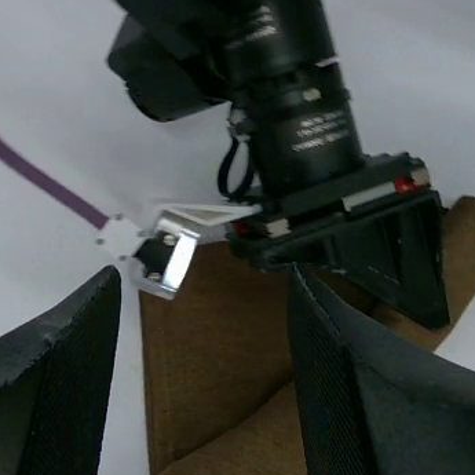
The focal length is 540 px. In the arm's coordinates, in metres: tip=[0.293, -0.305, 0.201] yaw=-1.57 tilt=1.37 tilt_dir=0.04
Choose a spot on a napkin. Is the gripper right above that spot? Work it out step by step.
Napkin: at (225, 358)
Where the gripper would land: (255, 389)
Error right in the picture ≈ -0.018 m
Error up in the picture ≈ 0.019 m
Picture right, in the arm's axes = (cos(yaw), sin(yaw)) = (cos(-1.57), sin(-1.57)) = (0.001, -1.000)
Picture up, in the arm's axes = (-sin(yaw), cos(yaw)) = (1.000, 0.001)
Move = error right × picture right + error up × picture up = -0.018 × (0.001, -1.000) + 0.019 × (1.000, 0.001) = (0.019, 0.018) m
New position = tip + move = (0.293, -0.305) + (0.019, 0.018) = (0.312, -0.287) m
Length of the move = √(0.019² + 0.018²) = 0.026 m
Lined up (within 0.02 m)? 0.026 ≥ 0.02, so no
